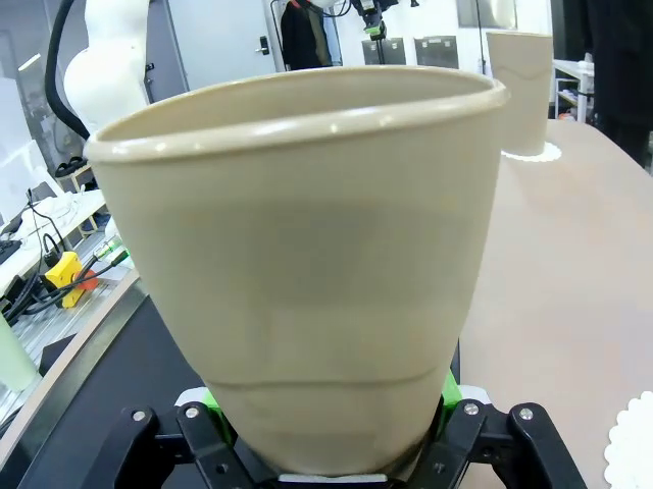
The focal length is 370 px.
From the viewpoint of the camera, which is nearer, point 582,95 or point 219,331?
point 219,331

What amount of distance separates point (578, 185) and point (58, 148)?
3519 mm

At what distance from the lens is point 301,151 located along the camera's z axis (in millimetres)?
46

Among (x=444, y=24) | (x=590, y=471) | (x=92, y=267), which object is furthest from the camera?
(x=444, y=24)

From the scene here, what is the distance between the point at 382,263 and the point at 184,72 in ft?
14.327

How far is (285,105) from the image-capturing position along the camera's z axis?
107mm

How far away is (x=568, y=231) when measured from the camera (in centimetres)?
27.7

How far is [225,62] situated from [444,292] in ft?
13.610

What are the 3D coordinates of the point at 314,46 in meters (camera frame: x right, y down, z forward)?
(-0.166, -2.013, 3.199)

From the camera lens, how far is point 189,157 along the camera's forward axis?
0.046m

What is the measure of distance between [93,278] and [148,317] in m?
0.407

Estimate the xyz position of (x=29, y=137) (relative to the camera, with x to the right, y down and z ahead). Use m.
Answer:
(-1.008, -0.391, 0.891)

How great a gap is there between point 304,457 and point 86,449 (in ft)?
0.582

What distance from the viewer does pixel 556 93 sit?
2439 millimetres

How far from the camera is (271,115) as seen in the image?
10.7 cm

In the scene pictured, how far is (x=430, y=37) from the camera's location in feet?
10.099

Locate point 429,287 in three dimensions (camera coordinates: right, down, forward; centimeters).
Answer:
(1.7, 0.6, 6.2)

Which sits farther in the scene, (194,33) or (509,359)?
(194,33)

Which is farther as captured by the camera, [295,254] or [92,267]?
[92,267]

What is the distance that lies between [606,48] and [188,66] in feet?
12.646

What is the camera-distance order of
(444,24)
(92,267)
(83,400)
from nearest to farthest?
(83,400), (92,267), (444,24)

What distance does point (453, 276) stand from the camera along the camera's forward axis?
64 millimetres

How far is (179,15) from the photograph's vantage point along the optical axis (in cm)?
316.0
